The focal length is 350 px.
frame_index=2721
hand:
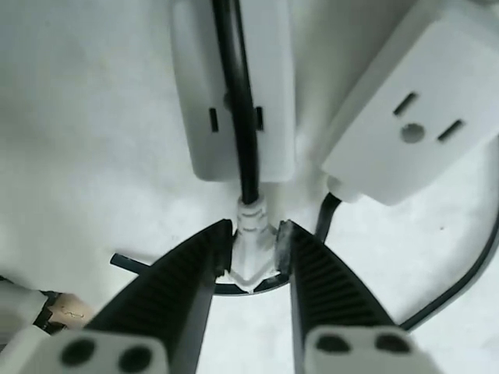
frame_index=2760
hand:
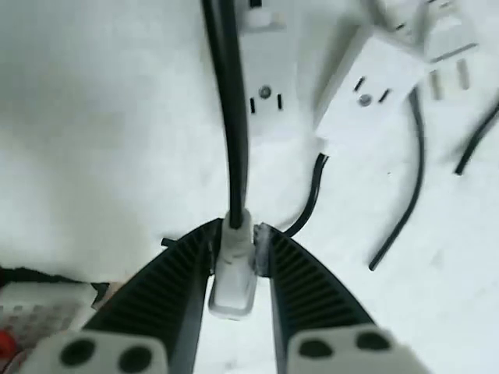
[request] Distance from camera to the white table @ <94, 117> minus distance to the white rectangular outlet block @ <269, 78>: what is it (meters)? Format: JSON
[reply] {"value_m": 0.028}
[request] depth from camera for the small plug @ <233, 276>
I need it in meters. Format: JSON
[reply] {"value_m": 0.117}
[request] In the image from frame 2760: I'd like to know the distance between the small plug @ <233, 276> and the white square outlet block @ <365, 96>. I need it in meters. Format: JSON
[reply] {"value_m": 0.100}
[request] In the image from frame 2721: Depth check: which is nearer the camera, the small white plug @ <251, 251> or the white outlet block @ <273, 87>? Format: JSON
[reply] {"value": "white outlet block"}
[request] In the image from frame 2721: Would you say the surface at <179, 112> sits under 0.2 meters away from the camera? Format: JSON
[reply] {"value": true}
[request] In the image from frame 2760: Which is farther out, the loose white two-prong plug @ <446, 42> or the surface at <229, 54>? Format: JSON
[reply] {"value": "loose white two-prong plug @ <446, 42>"}
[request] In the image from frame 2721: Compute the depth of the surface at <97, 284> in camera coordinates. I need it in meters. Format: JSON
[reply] {"value_m": 0.172}
